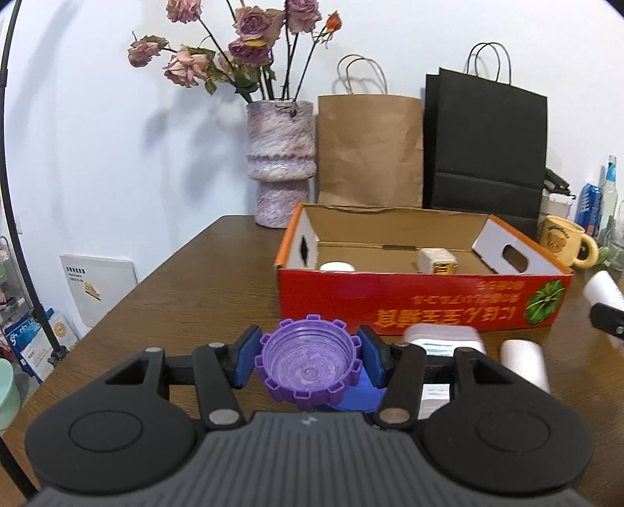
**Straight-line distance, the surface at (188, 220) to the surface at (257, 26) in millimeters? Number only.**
511

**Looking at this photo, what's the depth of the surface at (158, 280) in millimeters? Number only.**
367

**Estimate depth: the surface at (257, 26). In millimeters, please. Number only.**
320

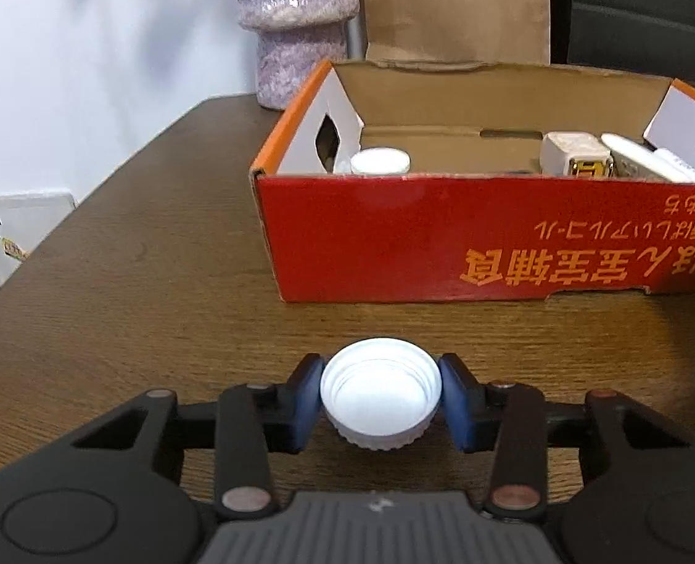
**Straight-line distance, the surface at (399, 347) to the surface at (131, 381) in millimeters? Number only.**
128

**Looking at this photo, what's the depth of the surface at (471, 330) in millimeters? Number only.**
205

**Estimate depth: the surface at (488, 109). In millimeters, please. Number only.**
373

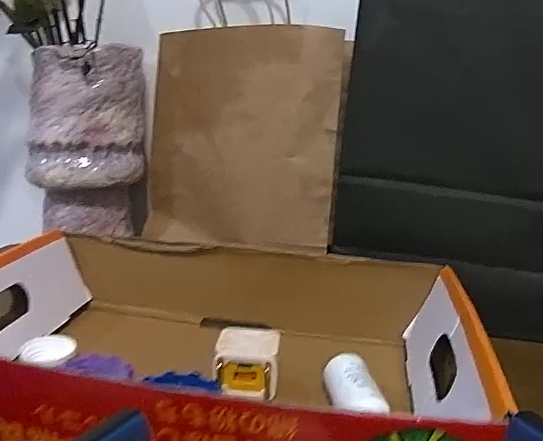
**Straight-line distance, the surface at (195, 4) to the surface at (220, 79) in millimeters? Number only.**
123

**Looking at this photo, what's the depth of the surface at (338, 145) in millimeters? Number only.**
536

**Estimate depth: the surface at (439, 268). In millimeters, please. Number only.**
411

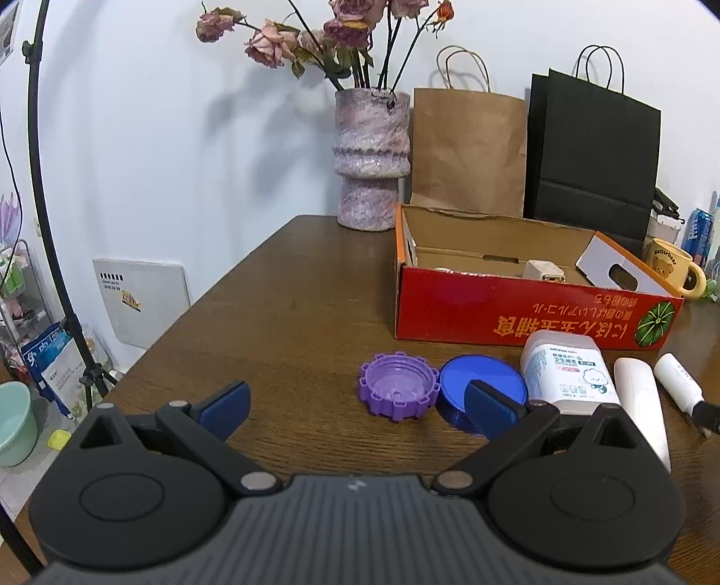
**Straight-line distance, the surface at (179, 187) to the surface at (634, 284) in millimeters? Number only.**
920

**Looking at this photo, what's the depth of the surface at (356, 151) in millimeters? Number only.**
493

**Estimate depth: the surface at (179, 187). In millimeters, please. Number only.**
709

